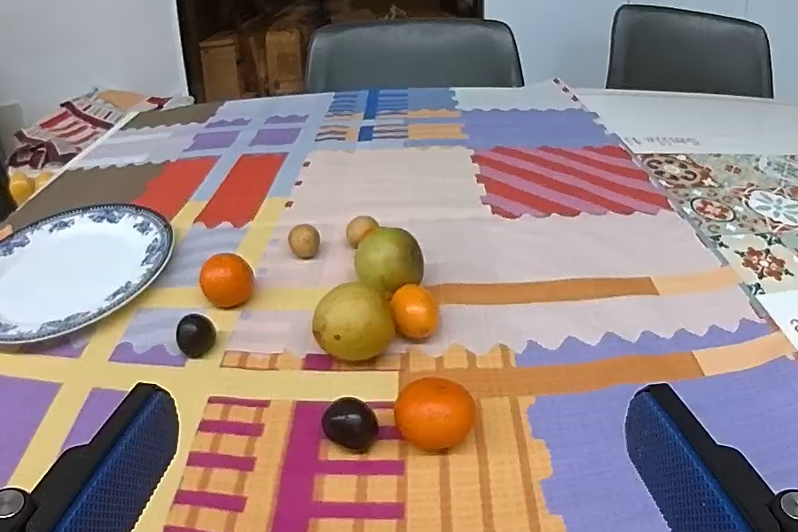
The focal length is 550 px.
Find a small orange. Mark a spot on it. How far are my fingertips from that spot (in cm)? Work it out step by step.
Where the fingertips would meet: pixel (406, 376), depth ≈ 12.9 cm
Small orange: pixel (414, 311), depth ≈ 33.7 cm
Ahead = object depth − fingertip depth = 33.7 − 12.9 = 20.8 cm
Right of the fingertips ≈ 0.6 cm
Down from the fingertips ≈ 1.7 cm
Straight-line distance = √(ahead² + right² + down²) = √(20.8² + 0.6² + 1.7²) = 20.9 cm
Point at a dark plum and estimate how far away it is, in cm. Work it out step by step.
Pixel: (350, 424)
Edges: (323, 410), (378, 437)
Size in the image = √((378 − 323)² + (437 − 410)²) = 61 px
True size ≈ 3.1 cm
Distance = focal length × true size / size in the image = 550 × 3.1 / 61 = 28.0 cm
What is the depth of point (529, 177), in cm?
56.4
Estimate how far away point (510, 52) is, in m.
0.91
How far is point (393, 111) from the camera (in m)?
0.77
